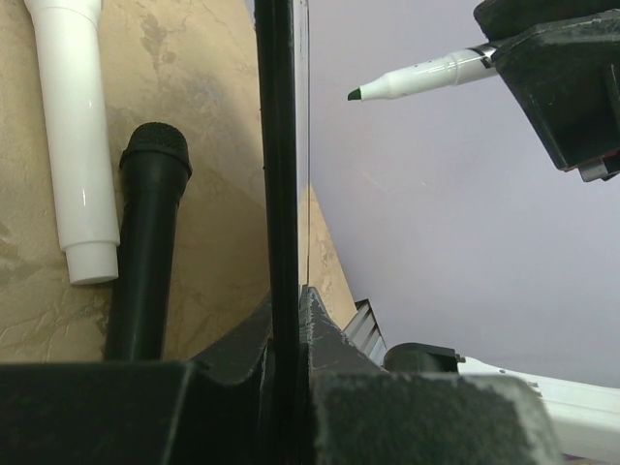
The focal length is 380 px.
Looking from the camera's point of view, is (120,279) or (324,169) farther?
(324,169)

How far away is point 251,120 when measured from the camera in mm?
508

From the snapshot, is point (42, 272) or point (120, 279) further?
point (120, 279)

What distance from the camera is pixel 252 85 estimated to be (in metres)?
0.546

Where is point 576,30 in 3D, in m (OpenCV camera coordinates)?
(0.070, -0.055, 0.101)

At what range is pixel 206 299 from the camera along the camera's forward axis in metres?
0.317

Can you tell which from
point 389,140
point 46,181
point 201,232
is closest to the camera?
point 46,181

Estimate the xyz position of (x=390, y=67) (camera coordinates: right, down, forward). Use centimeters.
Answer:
(12.1, -27.2, 60.8)

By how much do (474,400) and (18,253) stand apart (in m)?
0.241

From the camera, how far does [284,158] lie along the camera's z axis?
0.221 feet

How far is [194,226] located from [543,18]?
287 mm

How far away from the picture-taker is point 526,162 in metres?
0.559

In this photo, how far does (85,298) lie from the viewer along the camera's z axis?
0.737ft

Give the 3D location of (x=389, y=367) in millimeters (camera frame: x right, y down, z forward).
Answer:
(71, 128, 366)

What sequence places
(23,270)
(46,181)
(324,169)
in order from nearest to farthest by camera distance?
(23,270) → (46,181) → (324,169)

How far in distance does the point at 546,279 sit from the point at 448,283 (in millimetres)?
146

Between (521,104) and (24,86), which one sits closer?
(521,104)

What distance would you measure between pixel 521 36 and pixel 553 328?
615mm

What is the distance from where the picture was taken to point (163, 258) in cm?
24.8

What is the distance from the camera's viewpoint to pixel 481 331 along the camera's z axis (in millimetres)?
628

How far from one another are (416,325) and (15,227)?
599mm

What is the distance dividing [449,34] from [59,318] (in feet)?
2.009

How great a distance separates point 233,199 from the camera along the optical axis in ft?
1.331
